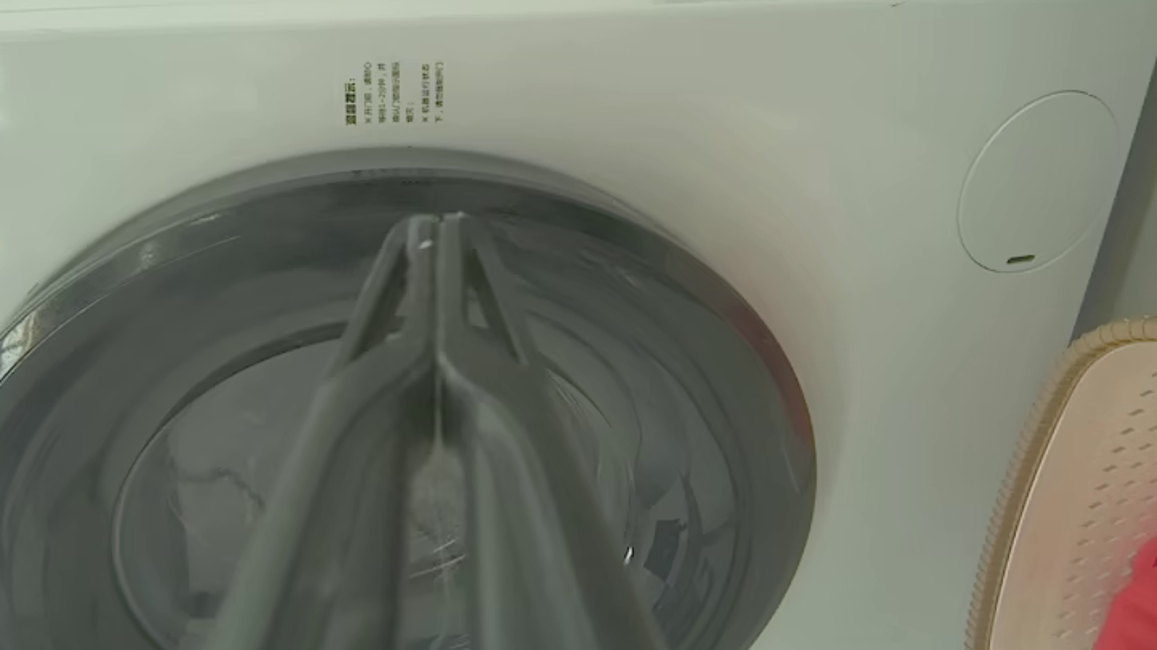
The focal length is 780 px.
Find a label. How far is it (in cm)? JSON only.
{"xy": [397, 89], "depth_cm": 38.0}
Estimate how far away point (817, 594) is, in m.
0.55
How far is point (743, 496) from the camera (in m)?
0.46
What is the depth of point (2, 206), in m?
0.38
